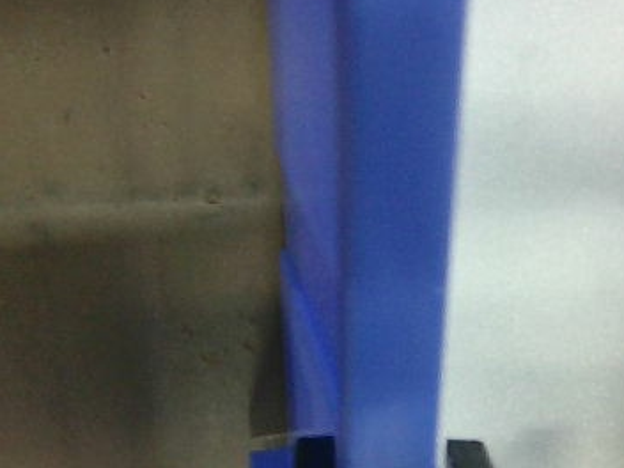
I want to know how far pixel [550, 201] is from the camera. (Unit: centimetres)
About 23.6cm.
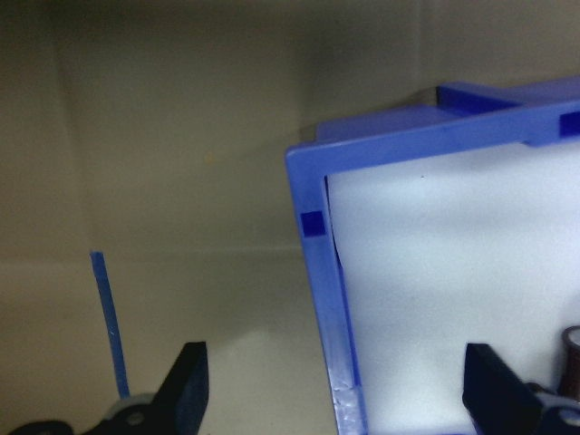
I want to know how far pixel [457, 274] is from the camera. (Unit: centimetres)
About 27.5cm.
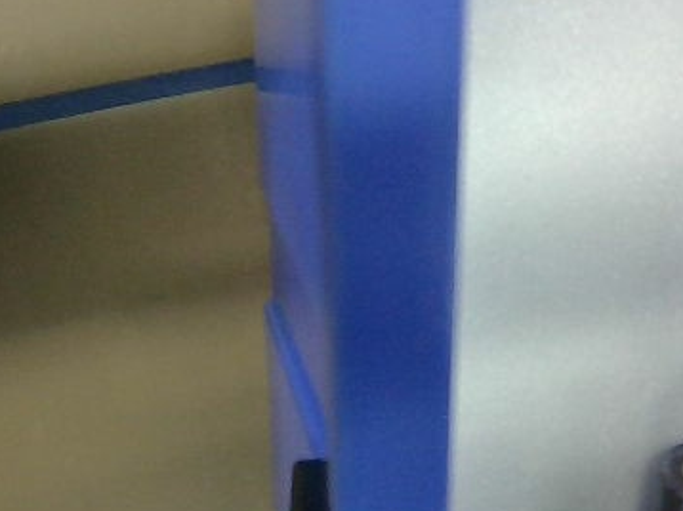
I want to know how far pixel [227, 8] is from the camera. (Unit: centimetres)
About 34.1cm.
